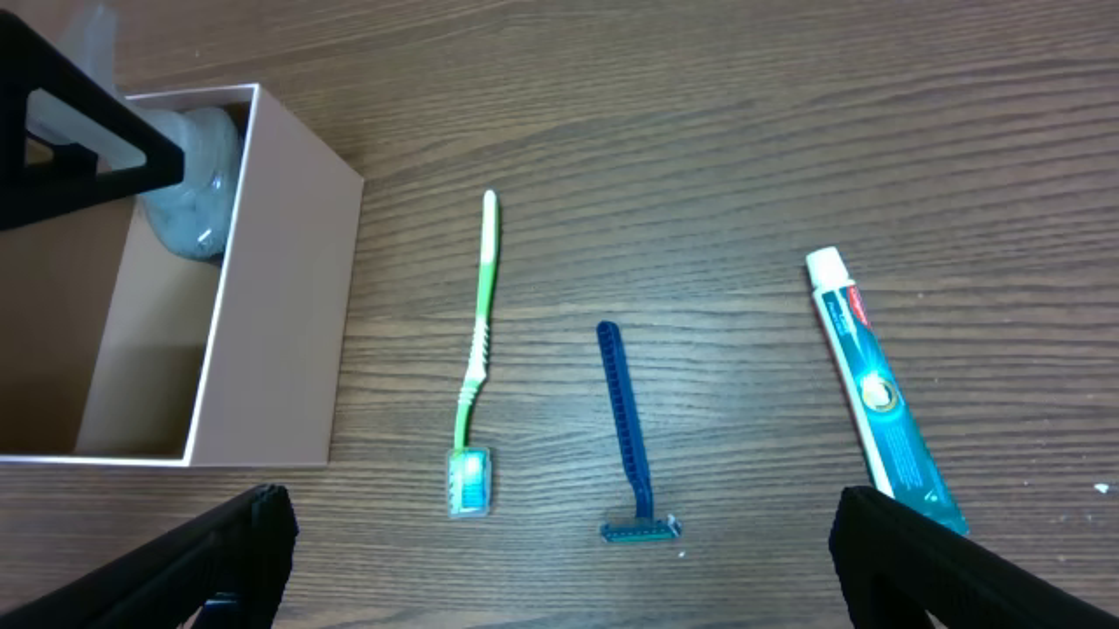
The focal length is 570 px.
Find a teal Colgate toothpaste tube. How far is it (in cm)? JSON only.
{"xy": [906, 479], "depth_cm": 26.1}
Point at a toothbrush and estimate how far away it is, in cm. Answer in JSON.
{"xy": [467, 460], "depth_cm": 30.3}
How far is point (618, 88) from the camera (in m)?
0.36
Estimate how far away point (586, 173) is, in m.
0.35
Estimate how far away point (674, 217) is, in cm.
32.9
